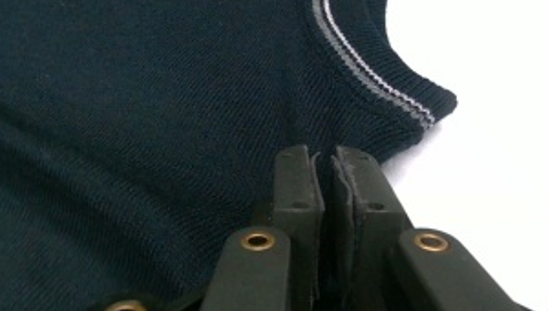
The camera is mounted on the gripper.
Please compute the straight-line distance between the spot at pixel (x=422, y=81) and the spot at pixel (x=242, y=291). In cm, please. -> Roughly 13.1 centimeters
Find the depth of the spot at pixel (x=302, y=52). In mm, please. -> Roughly 182 millimeters
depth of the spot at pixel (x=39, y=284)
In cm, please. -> Roughly 13.0 centimeters
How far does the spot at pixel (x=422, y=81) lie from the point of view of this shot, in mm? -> Roughly 162 millimeters
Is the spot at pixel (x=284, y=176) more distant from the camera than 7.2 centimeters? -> Yes
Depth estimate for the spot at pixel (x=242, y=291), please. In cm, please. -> Roughly 6.2 centimeters
